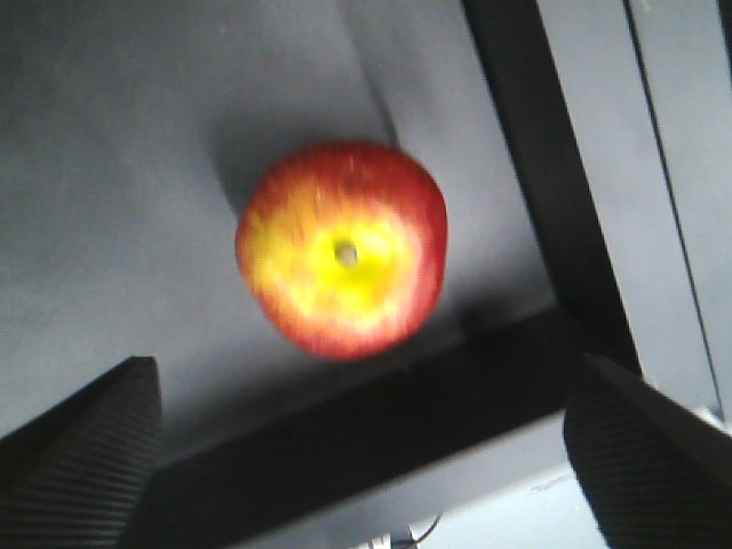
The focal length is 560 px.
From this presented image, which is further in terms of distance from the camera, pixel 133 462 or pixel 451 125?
pixel 451 125

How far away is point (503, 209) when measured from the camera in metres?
0.246

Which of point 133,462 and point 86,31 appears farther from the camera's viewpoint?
point 86,31

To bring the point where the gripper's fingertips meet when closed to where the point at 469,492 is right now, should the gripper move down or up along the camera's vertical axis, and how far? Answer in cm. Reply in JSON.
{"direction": "down", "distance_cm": 5.5}

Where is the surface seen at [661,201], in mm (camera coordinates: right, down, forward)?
(92, -17, 178)

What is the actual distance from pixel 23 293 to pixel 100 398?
0.178 metres

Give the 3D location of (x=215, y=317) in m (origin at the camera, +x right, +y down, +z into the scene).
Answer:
(-0.066, 0.027, 0.252)

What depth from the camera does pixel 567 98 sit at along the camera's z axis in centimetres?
16.8

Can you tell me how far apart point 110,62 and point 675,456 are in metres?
0.219

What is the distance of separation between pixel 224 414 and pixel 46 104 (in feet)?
0.498

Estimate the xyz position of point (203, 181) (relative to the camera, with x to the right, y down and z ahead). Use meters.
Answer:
(-0.066, -0.031, 0.232)

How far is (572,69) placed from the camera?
0.165 metres

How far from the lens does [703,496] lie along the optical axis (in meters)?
0.078

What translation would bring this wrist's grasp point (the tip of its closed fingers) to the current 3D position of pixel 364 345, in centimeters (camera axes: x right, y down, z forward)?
(0.0, -0.2, 5.8)

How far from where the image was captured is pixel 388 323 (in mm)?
174

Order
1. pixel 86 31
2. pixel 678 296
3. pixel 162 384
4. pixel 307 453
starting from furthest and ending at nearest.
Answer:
pixel 162 384
pixel 307 453
pixel 86 31
pixel 678 296

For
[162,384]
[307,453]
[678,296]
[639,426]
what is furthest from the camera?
[162,384]

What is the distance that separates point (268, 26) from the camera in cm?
21.6

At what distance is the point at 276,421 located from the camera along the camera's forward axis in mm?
267

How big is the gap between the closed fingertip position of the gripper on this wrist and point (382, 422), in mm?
123

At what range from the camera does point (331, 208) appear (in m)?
0.165

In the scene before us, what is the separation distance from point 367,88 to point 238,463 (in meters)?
0.168

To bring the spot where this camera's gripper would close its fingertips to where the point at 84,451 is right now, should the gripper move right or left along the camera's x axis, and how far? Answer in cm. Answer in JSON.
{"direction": "left", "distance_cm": 4.4}

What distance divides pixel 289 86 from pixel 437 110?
60 millimetres

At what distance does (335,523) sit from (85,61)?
7.66 inches

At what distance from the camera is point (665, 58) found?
0.536 feet
